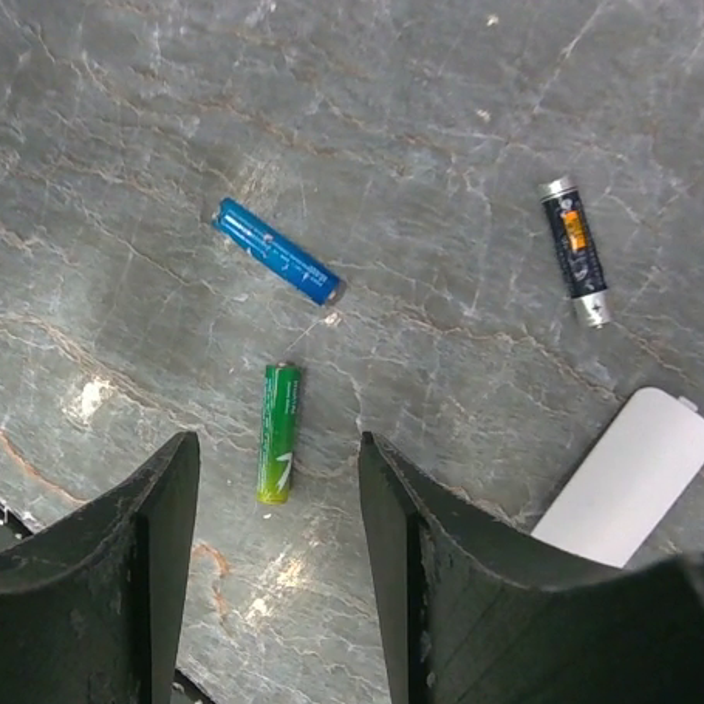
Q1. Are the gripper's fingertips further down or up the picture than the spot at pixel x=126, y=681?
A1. up

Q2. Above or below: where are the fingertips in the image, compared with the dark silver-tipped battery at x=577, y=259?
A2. below

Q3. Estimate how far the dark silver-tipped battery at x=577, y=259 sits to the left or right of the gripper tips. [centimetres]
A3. right 8.4 cm

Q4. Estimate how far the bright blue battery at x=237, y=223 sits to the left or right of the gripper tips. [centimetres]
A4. left 1.1 cm

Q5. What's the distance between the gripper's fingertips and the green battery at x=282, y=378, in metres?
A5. 0.037 m

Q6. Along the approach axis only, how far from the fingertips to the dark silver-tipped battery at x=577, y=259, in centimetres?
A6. 4.8 cm

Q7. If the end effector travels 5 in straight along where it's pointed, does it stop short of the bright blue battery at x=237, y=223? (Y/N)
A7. N

